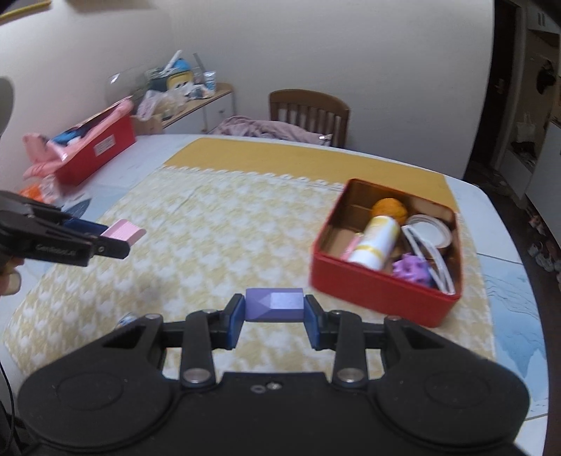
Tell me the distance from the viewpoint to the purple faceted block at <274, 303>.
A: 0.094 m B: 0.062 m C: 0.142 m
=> C
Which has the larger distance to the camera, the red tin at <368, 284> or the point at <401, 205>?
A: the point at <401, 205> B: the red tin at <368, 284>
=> A
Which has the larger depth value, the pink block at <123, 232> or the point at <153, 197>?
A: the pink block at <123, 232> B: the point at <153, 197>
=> B
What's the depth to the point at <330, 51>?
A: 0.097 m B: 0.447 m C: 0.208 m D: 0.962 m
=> D
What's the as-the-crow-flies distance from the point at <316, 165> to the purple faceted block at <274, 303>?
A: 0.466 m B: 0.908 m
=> A
